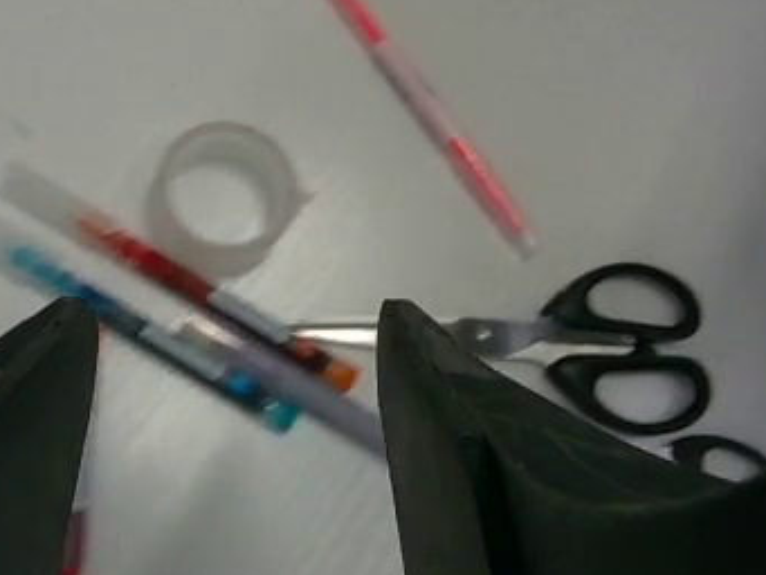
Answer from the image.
Operator: If the image centre were the origin and the x-axis pointed right, would the white tape roll's x value be negative or positive?
Robot: negative
Operator: Which vertical edge of the frame is the closest one to the white tape roll, left or right?
Robot: left
